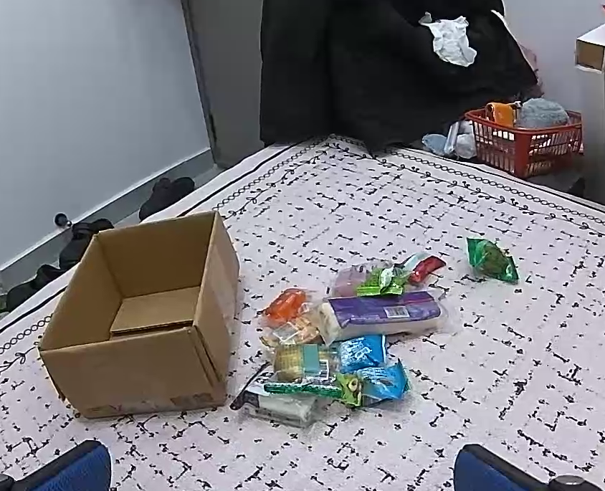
What's the 3D distance the point at (253, 336) to the point at (528, 384)? Give it in inches.
10.7
The point at (376, 112) is less than 75 in from camera, true?
yes
Depth reading at the point at (50, 89)? Give it in inches.
56.3
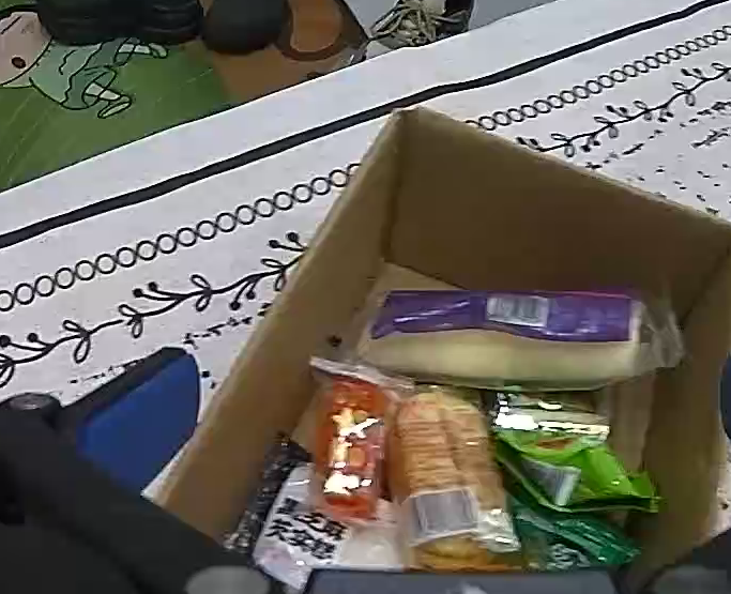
What's the 3D distance the point at (554, 92) to the point at (583, 466)? Give it in inches.
10.4
The point at (28, 363) is less than 30 in from camera, true?
yes
Depth reading at the point at (308, 392)? Give it in inches.
12.3
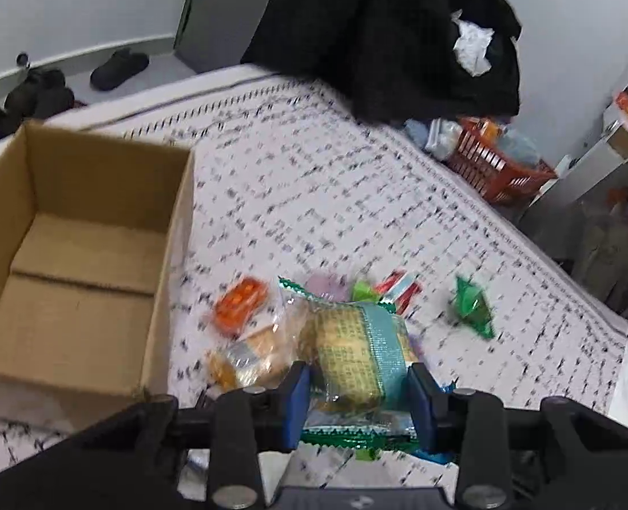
What's the 3D distance the point at (539, 302) to the point at (101, 264)? Give it in inches.
18.6
The point at (101, 264) is less than 20 in from camera, true?
yes
Depth reading at the point at (178, 24)? Give it in inches.
56.1
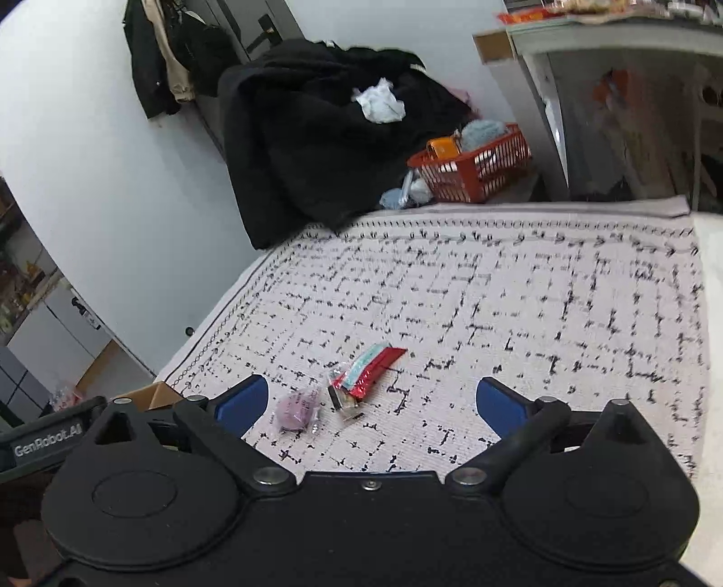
What's the 3D distance the point at (212, 305) to the point at (192, 281)? Give it in inches.
5.9
The point at (212, 305) is less than 110 in from camera, true?
yes
Depth reading at the point at (106, 230)? Give it in inches.
40.5
